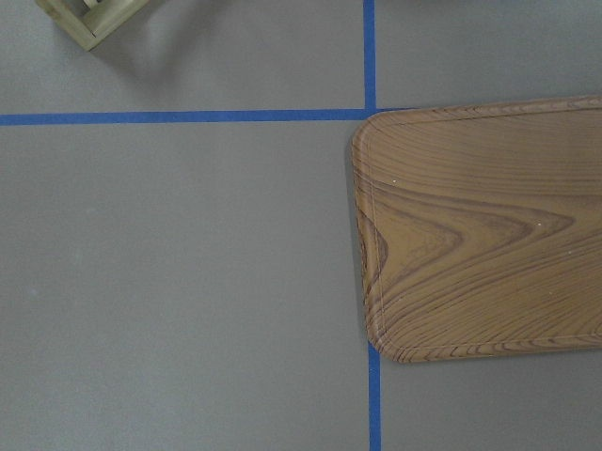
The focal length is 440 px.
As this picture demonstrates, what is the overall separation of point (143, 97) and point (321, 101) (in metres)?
0.159

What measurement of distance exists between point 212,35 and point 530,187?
30.9 cm

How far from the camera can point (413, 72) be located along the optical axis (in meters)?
0.389

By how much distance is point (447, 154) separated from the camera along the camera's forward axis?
374 mm

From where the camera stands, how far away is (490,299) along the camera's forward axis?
0.368 meters

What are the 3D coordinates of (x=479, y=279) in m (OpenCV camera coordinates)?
(0.150, 0.043, 0.369)

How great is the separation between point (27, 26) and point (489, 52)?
417 millimetres

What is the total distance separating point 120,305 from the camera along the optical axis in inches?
15.15

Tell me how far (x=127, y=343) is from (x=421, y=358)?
0.254 m

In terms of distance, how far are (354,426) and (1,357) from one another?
316 mm

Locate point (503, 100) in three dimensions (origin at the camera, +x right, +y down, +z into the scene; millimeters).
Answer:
(179, -113, 386)

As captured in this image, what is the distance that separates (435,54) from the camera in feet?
1.277

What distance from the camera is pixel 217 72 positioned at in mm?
392

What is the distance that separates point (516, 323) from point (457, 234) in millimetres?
90

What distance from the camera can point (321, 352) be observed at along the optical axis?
38.0cm

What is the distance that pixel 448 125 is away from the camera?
0.375m

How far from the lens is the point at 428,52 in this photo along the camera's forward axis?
0.390 meters

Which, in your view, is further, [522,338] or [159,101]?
[159,101]

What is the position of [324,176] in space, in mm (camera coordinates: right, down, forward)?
(21, -46, 387)
